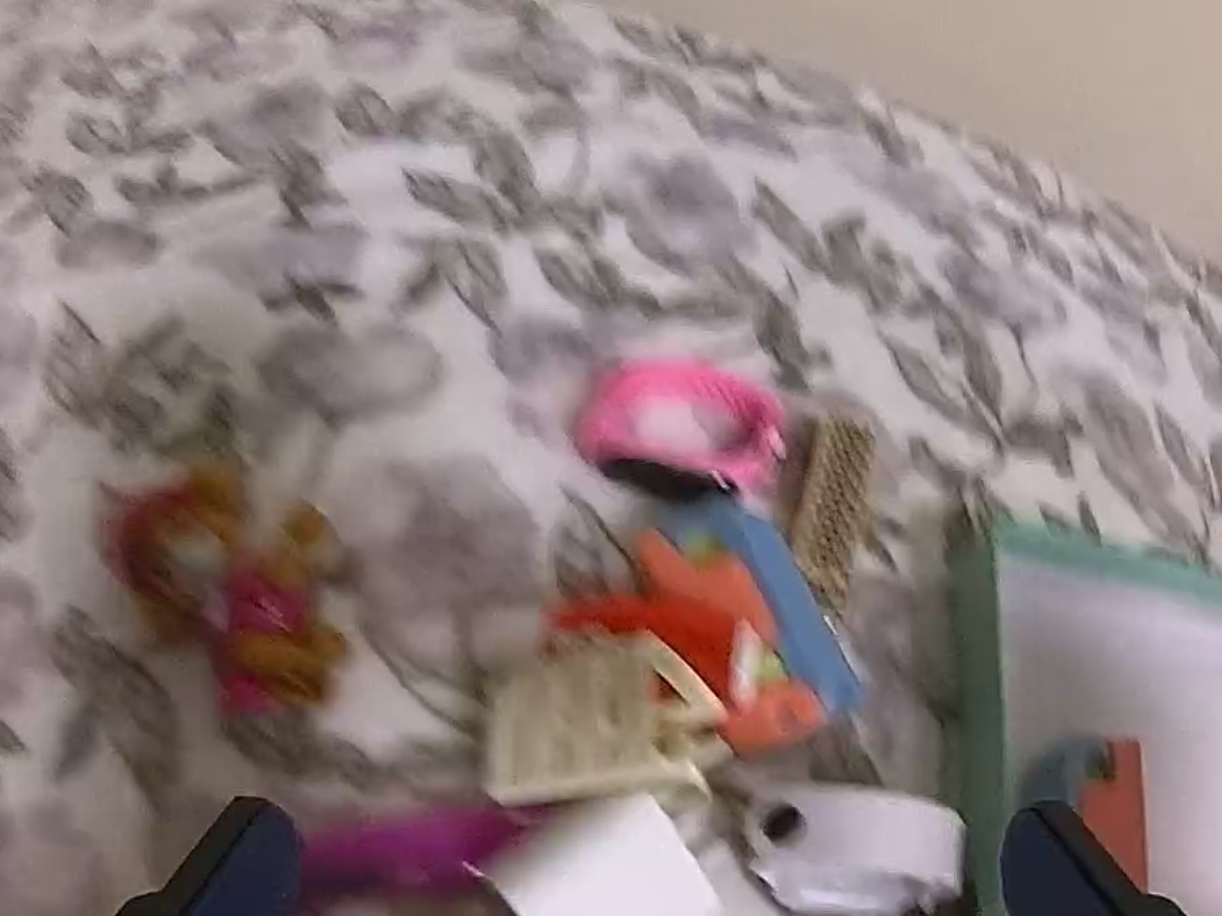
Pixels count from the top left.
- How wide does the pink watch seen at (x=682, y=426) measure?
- approx. 64 millimeters
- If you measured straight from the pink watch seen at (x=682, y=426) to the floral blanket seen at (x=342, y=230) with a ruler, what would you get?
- approx. 159 millimeters
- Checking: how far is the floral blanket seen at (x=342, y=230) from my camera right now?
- approx. 297 millimeters
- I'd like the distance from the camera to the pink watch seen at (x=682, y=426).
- approx. 279 millimeters
